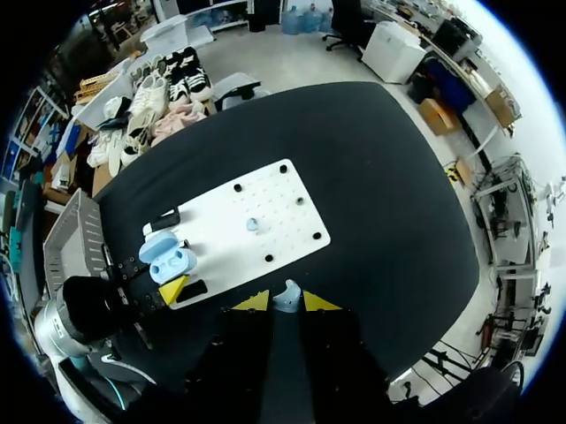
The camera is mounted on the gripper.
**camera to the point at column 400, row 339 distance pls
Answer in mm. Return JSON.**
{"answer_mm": 271}

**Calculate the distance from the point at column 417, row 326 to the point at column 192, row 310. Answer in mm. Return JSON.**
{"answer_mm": 444}

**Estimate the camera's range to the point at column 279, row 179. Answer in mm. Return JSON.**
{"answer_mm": 300}

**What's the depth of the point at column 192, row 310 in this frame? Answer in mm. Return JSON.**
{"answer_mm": 260}

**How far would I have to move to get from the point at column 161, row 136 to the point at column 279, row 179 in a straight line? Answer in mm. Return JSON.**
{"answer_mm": 527}

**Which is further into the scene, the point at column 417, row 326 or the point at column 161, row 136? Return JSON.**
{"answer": "point at column 161, row 136"}

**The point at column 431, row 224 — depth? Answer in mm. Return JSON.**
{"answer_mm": 316}

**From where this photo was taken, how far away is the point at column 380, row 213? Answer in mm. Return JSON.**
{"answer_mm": 311}

